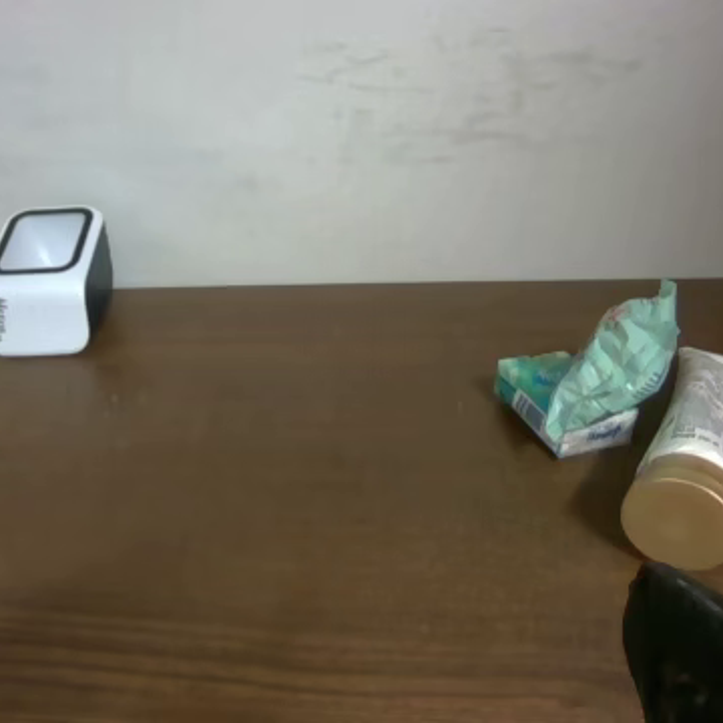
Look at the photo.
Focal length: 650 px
Q: Give me the side offset to the green packet at column 565, row 390, measured from the fingertips. Measure in mm.
A: Close to 155 mm right.
Q: What forward advance puts the fingertips level with the tan cap at column 681, row 511 (mm)?
A: About 168 mm along the axis.
Q: how far do I still have to push forward to be even with the green packet at column 565, row 390
Measure in mm.
A: I'd say 254 mm.
Q: Measure the sideways offset of the tan cap at column 681, row 511 from the jaws. Measure in mm.
A: Just about 179 mm right.
